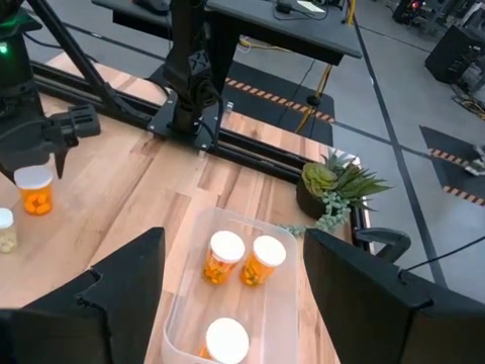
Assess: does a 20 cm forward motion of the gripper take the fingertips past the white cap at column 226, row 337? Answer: yes
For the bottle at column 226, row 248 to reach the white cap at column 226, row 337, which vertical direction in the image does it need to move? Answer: down
